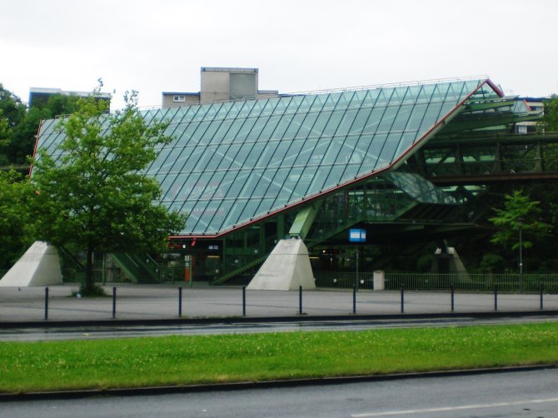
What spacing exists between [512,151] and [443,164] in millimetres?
8403

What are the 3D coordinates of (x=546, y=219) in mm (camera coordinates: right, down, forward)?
(24006, 914, 79363)

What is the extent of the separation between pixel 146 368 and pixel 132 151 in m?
27.2

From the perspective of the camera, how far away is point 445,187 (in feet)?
207

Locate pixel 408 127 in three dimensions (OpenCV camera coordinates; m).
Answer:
(7.91, -4.97, 53.64)

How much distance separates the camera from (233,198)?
174 feet

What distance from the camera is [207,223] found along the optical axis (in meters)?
51.6

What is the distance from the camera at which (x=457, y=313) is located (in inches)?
1076

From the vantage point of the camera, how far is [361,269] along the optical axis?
6172cm

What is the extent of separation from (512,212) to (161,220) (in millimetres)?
30502

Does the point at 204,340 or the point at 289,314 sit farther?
the point at 289,314

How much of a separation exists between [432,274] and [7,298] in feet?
73.5

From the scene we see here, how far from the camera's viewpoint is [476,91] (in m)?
54.6

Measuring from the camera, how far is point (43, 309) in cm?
2877

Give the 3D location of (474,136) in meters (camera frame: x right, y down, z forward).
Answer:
(13.99, -5.23, 63.06)

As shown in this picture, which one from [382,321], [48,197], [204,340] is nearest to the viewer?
[204,340]

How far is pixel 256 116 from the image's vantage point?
204 ft

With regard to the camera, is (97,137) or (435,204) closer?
(97,137)

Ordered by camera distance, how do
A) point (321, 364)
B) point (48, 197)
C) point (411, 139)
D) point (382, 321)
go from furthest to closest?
1. point (411, 139)
2. point (48, 197)
3. point (382, 321)
4. point (321, 364)

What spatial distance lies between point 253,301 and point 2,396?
2323cm

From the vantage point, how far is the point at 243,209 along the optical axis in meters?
51.6

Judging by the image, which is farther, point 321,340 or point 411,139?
point 411,139

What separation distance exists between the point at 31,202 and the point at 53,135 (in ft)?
108
